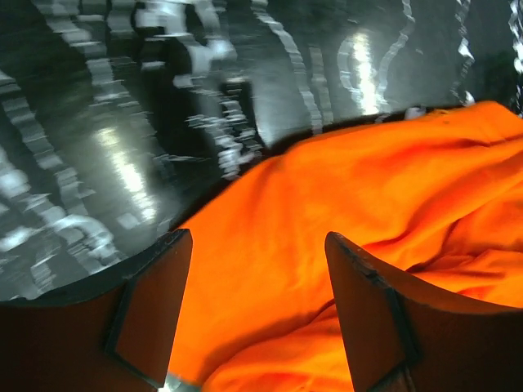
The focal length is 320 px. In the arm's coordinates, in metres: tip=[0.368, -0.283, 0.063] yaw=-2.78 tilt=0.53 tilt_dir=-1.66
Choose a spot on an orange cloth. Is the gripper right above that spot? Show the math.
Orange cloth: at (426, 189)
Spot straight below the gripper: (239, 201)
Offset right in the image ≈ 0.124 m
Offset up in the image ≈ 0.001 m
Image right, in the arm's axes = (cos(yaw), sin(yaw)) = (cos(-2.78), sin(-2.78)) = (-0.935, -0.354)
Image up, in the arm's axes = (-sin(yaw), cos(yaw)) = (0.354, -0.935)
Move = offset right × image right + offset up × image up = 0.124 × (-0.935, -0.354) + 0.001 × (0.354, -0.935) = (-0.116, -0.045) m
New position = tip + move = (0.368, -0.283) + (-0.116, -0.045) = (0.252, -0.328) m
Length of the move = √((-0.116)² + (-0.045)²) = 0.124 m
Lined up (within 0.02 m)? 0.124 ≥ 0.02, so no
